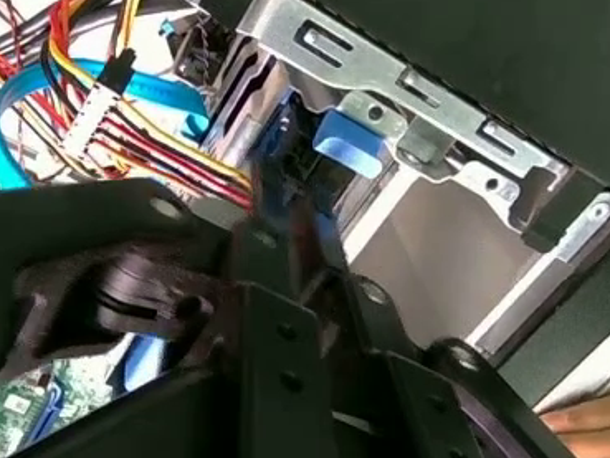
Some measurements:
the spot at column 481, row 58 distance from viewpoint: 5.4 in
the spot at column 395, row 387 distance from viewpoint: 3.8 in
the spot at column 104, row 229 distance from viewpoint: 3.8 in
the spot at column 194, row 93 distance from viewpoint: 8.0 in
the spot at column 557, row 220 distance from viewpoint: 6.4 in
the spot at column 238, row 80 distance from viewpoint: 8.4 in
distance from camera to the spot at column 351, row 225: 7.0 in
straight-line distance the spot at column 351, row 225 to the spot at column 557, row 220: 2.0 in
